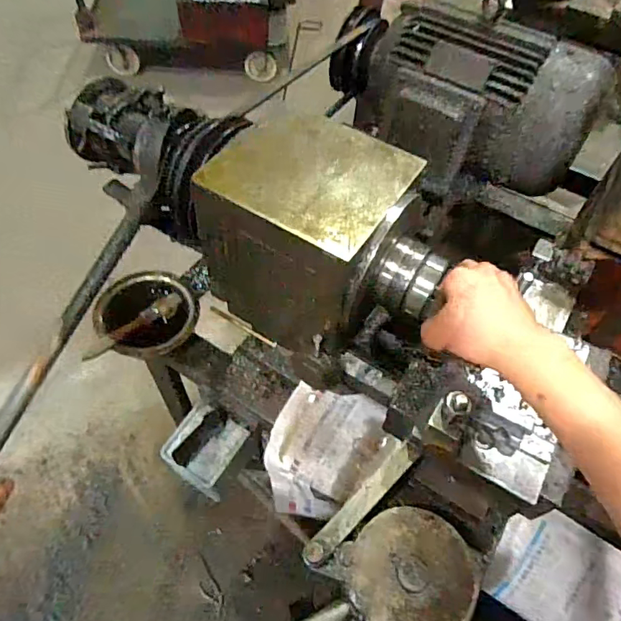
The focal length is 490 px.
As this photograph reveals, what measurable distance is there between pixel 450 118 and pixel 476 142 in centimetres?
5.6

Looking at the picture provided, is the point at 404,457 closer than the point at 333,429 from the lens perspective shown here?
Yes

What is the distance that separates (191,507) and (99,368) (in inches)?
19.20

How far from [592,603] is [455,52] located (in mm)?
668

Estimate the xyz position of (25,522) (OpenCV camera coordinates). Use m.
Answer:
(-0.703, 0.525, 1.213)

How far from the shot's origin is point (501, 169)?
66.9 cm

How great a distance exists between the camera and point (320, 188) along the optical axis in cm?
45.4

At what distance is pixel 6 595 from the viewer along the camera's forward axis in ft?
3.798

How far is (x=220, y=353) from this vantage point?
2.306 feet

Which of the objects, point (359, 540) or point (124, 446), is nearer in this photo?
point (359, 540)

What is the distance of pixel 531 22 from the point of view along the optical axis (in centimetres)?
117.2

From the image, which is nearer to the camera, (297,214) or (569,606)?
(297,214)

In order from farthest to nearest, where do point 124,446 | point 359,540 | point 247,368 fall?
point 124,446 → point 247,368 → point 359,540

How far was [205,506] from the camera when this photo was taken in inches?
48.52

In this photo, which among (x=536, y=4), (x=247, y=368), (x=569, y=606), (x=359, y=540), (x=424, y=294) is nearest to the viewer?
(x=359, y=540)

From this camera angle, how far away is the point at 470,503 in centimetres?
44.0

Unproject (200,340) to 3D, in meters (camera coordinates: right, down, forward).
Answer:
(-0.157, 0.043, 0.702)

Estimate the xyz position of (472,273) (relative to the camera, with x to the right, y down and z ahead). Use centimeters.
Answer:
(13.2, -3.0, 39.9)

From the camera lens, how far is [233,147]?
1.589 feet

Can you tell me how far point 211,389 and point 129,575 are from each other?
895 millimetres

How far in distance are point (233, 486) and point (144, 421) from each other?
346 millimetres

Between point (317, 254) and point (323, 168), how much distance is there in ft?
0.312

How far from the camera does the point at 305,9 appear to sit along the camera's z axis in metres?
2.293
